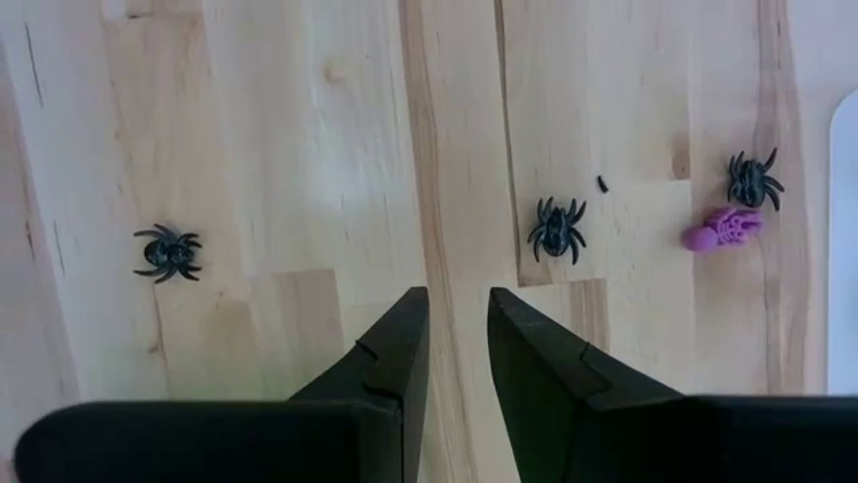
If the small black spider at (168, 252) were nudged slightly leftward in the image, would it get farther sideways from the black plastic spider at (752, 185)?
yes
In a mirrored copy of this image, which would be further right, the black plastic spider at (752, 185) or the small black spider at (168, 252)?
the small black spider
